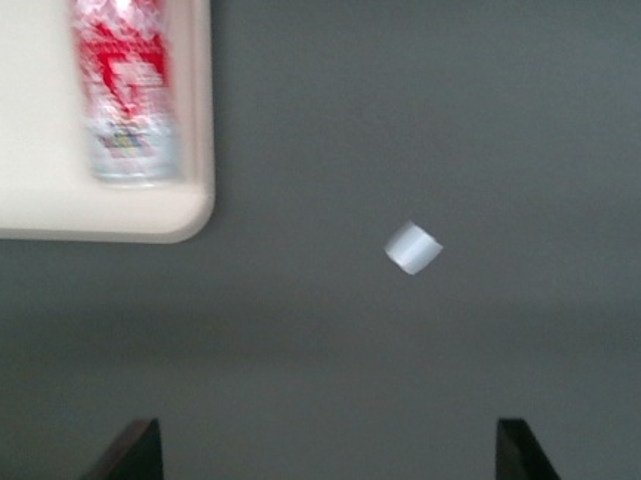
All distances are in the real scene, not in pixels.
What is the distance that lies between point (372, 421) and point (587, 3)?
1.069 ft

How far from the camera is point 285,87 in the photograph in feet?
1.21

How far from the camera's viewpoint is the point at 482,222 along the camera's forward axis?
0.39 m

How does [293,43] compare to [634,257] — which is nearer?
[293,43]

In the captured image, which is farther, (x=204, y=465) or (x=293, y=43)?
(x=204, y=465)

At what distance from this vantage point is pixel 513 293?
39.9cm

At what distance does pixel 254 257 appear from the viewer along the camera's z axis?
0.40m

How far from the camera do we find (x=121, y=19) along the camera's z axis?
0.32 meters

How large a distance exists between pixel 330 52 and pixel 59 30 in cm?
17.1

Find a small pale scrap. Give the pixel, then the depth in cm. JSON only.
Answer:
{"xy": [412, 250], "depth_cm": 39.3}

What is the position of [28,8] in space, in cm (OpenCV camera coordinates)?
(-18.1, -14.5, 36.3)

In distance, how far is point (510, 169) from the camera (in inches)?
14.85

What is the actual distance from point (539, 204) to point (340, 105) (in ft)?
0.50

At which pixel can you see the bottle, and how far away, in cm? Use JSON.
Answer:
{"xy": [121, 34], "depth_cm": 32.0}

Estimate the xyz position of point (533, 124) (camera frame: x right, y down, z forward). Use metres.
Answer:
(0.142, -0.077, 0.369)

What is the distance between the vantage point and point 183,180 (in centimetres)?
38.4

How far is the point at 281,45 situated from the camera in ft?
1.19

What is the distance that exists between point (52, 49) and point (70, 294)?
0.16 meters
